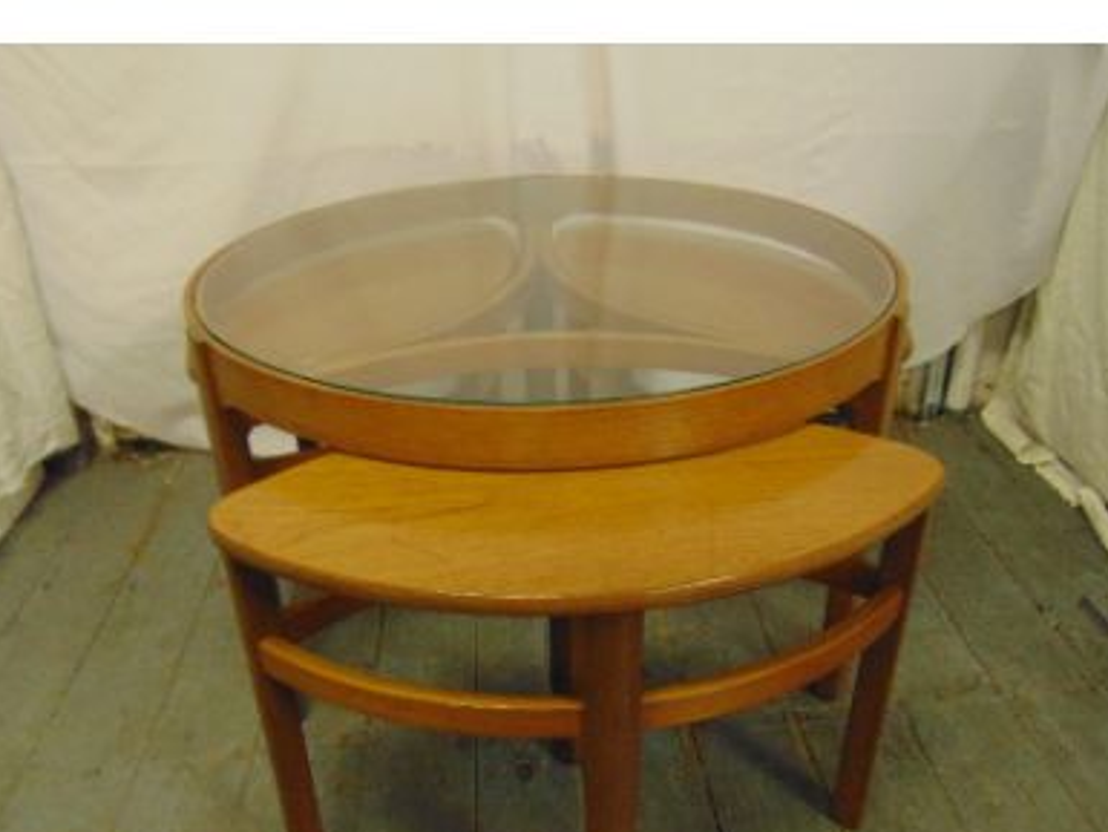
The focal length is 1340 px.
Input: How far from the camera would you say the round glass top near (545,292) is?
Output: 1.51 metres.
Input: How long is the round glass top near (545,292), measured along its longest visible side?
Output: 0.79 metres.
